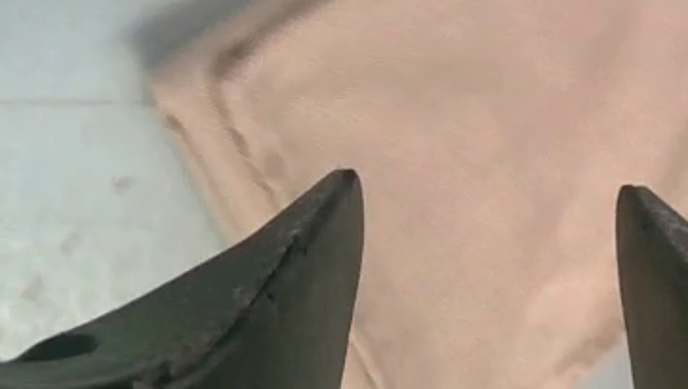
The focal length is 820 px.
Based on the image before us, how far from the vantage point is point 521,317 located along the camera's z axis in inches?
12.64

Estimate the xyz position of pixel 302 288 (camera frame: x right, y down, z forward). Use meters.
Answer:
(-0.005, 0.012, 0.107)

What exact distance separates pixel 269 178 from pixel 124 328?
0.118 meters

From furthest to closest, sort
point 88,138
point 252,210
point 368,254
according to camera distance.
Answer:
point 368,254 → point 252,210 → point 88,138

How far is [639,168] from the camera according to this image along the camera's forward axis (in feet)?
1.114

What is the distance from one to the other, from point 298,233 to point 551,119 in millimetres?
181

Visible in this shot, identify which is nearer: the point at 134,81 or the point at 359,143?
the point at 134,81

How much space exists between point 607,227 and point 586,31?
10.6cm

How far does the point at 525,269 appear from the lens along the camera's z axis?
0.309 meters

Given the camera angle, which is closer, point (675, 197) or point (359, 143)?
point (359, 143)

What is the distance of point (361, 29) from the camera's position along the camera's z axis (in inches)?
7.98

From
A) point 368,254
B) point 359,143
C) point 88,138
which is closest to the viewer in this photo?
point 88,138

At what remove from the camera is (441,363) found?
295 mm

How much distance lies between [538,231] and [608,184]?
4.6 centimetres

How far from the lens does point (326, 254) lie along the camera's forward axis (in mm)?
122

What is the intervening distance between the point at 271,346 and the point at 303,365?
0.017 m

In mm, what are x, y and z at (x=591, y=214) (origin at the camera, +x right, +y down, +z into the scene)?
(101, 9, 325)

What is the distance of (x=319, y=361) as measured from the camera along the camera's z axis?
0.388 feet

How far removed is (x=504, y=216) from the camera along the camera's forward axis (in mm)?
282

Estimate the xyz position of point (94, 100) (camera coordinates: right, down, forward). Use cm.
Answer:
(-4.7, -1.9, 16.8)

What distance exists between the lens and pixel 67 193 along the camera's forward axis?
17.4cm

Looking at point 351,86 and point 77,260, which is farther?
point 351,86

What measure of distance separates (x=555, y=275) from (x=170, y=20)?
0.208 meters
